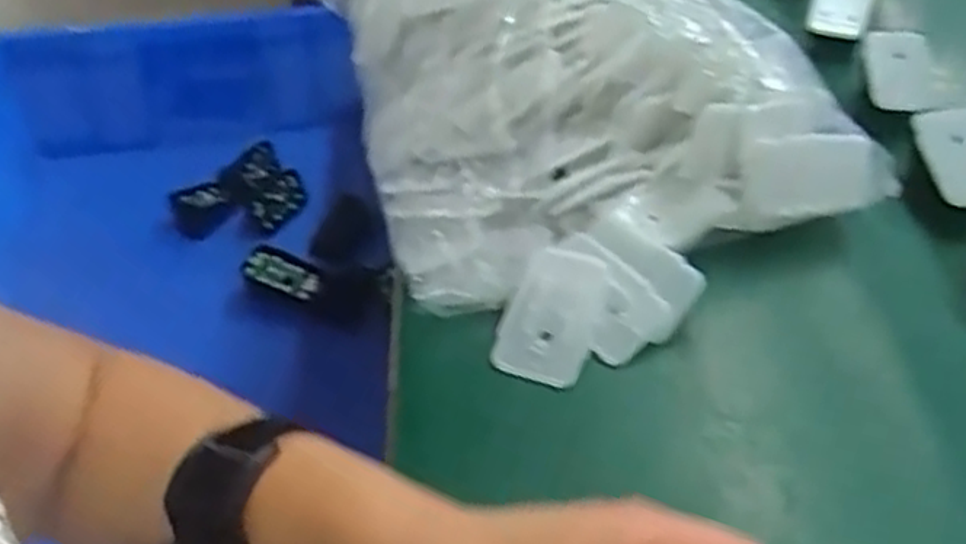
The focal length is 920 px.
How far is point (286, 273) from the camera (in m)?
0.807
